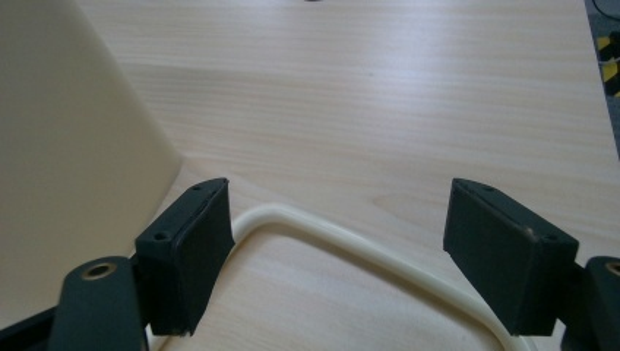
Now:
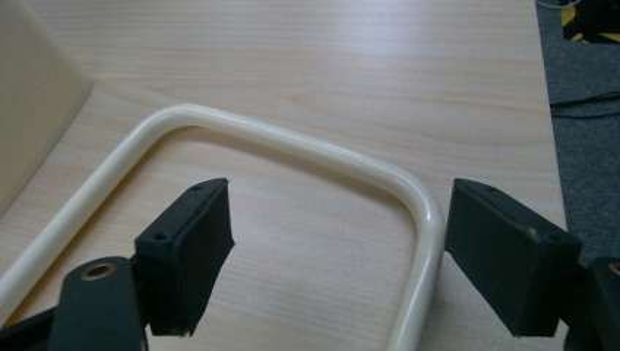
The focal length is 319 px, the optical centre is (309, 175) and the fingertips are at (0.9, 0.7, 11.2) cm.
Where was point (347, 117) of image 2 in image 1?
[427, 227]
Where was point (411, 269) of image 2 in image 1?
out of view
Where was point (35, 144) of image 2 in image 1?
[135, 222]
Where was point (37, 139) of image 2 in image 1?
[137, 218]
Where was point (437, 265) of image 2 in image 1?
out of view
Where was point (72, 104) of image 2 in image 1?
[165, 183]
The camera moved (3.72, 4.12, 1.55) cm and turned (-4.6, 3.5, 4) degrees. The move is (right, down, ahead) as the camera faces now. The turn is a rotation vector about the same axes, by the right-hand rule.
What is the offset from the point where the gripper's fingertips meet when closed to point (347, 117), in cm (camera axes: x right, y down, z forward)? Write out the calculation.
Match in image 1: (427, 227)
Lens distortion: small
Corrected for the turn = (427, 227) rotated by (4.6, -3.5, -4) degrees = (407, 193)
Disparity in y = 193 - 117 = 76 px
Pixels from centre = 193 - 175 = 18 px
Depth = (focal length * move down - pixels from centre * move ahead) / disparity = (319 * 4.12 - 18 * 1.55) / 76 = (1314.28 - 27.9) / 76 = 1286.38 / 76 = 16.9 cm
Right of the camera = (x - centre x) * depth / focal length = (347 - 309) * 16.9 / 319 = 2.0 cm
Down from the camera = (y - centre y) * depth / focal length = (117 - 175) * 16.9 / 319 = -3.1 cm
Offset = (right, down, depth) - fingertips = (2.0, -3.1, 16.9) - (0.9, 0.7, 11.2) = (1.1, -3.8, 5.7) cm
Would the fingertips close on that exact spot? no
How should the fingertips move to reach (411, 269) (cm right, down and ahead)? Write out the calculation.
Match in image 1: out of view, so can't triangulate
Depth ~ 12.2 cm
Right of the camera = (x - centre x) * depth / focal length = (411 - 309) * 12.2 / 319 = 3.9 cm
Down from the camera = (y - centre y) * depth / focal length = (269 - 175) * 12.2 / 319 = 3.6 cm
Offset = (right, down, depth) - fingertips = (3.9, 3.6, 12.2) - (0.9, 0.7, 11.2) = (3.0, 2.9, 1.0) cm
Would the fingertips close on that exact spot? no
